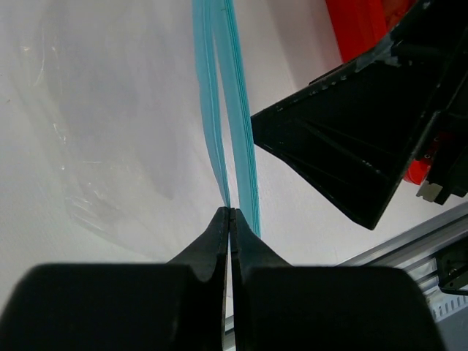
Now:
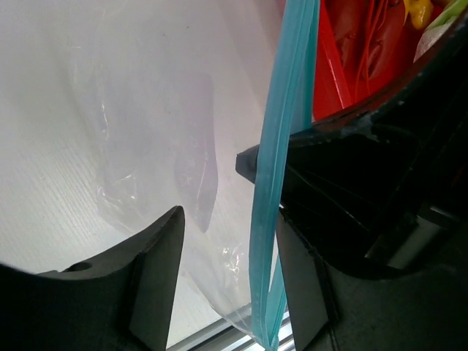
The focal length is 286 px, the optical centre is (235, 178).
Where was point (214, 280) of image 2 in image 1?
hidden
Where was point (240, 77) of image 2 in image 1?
[279, 59]
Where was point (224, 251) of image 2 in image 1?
hidden
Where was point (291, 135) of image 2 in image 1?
moved
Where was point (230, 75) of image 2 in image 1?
[269, 57]
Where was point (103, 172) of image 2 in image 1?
[141, 152]
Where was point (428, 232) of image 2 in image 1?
moved
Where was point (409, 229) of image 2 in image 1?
moved
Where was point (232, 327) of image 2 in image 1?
hidden
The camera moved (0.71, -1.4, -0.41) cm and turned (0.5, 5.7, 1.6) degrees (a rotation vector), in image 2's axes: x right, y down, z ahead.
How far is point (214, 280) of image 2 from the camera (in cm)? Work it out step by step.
In image 1: hidden, so can't triangulate
Depth by eye ≈ 33.5 cm
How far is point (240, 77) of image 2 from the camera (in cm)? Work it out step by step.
In image 1: (279, 59)
Lens distortion: small
Without the rotation = (279, 59) rotated by (-0.5, -5.7, -1.6) degrees = (247, 62)
Disparity in y = 62 − 77 = -15 px
Pixels from centre = 62 − 178 = -116 px
Depth = (focal length × move down − pixels from centre × move ahead) / disparity = (286 × (-1.4) − (-116) × (-0.41)) / (-15) = (-400.4 − 47.56) / (-15) = -447.96 / (-15) = 29.9 cm
